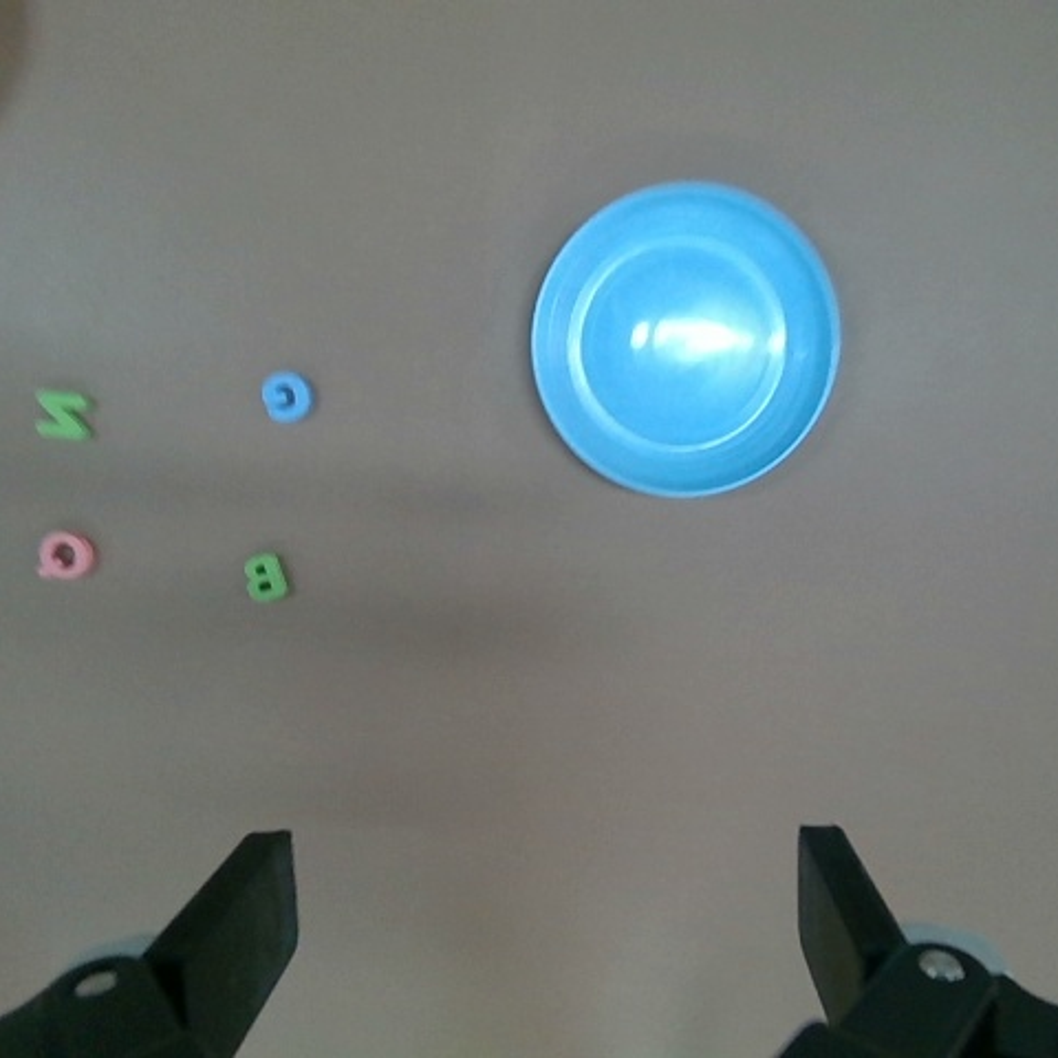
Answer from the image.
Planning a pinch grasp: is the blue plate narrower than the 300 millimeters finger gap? Yep.
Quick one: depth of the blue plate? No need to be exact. 568 millimeters.
